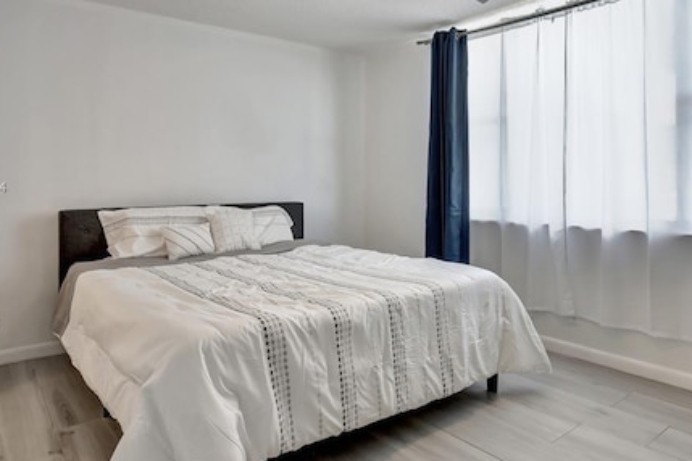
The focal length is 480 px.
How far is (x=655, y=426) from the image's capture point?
248cm

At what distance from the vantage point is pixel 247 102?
3931 millimetres

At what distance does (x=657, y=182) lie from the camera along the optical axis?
2877mm

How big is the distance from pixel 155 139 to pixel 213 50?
34.4 inches

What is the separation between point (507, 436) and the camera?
234 cm

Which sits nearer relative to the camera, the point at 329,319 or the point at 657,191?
the point at 329,319

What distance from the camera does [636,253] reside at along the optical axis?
3033 mm

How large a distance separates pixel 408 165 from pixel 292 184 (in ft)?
3.48

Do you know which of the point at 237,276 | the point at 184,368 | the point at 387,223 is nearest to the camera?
the point at 184,368

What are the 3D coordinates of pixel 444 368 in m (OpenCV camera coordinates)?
(0.46, 0.65, 2.40)

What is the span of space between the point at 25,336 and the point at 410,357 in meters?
2.49

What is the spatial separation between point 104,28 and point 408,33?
236 cm

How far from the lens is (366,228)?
15.7ft

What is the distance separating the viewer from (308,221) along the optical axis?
4.51m

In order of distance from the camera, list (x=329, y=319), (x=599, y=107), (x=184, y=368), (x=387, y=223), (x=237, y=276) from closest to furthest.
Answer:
(x=184, y=368) < (x=329, y=319) < (x=237, y=276) < (x=599, y=107) < (x=387, y=223)

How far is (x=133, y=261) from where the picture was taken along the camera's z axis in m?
2.87

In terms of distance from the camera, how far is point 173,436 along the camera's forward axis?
5.05 feet

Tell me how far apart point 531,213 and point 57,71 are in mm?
3373

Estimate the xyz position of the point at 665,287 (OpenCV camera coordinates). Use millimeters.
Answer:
(1829, 315, 2932)

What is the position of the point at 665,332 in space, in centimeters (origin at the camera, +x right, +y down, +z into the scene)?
(182, 57, 295)

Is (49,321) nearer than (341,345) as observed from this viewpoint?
No

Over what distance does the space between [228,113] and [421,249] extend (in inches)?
79.6

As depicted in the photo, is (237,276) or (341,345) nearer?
(341,345)
